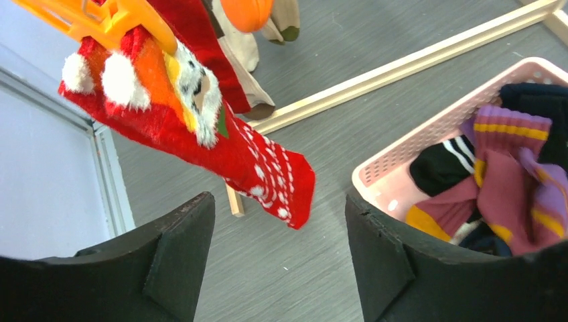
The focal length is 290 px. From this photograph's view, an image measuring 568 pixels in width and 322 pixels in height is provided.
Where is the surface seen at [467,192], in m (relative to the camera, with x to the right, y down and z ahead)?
(0.234, 0.038, 0.366)

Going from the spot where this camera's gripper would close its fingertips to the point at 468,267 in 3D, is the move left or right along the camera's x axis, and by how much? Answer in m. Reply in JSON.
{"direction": "right", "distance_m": 0.034}

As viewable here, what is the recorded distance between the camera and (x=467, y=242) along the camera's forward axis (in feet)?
1.149

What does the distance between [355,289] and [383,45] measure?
432 mm

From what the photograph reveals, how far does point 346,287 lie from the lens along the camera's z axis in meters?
0.407

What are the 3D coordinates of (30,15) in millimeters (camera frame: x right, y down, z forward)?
(-460, -268, 521)

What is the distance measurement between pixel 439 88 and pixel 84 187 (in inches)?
27.70

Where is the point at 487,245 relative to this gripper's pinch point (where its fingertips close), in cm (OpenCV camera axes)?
(23.2, 7.5, 17.4)

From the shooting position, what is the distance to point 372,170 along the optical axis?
403 mm

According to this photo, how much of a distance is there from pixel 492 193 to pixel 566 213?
0.066 meters

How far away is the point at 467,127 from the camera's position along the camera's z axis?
0.421m

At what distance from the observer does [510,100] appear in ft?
1.274

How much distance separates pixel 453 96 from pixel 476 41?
104 mm

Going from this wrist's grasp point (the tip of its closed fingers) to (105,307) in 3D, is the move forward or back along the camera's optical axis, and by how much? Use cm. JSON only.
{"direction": "back", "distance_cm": 9.0}

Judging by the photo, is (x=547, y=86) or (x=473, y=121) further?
(x=473, y=121)

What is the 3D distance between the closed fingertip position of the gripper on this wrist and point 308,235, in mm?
315

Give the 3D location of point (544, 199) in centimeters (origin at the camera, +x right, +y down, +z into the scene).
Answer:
(28.2, 4.0, 31.0)

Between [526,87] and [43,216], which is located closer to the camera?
[526,87]

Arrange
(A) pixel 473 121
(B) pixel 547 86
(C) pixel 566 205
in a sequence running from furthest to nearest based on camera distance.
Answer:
(A) pixel 473 121, (B) pixel 547 86, (C) pixel 566 205

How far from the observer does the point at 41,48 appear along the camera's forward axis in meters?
0.569

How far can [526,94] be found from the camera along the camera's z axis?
369 mm

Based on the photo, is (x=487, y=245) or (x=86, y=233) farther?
(x=86, y=233)

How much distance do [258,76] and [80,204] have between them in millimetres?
433

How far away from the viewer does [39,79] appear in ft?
1.963

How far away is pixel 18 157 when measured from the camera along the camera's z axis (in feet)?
1.616

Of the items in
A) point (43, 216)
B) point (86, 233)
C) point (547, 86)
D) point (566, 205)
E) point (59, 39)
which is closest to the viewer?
point (566, 205)

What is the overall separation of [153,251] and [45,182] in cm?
58.6
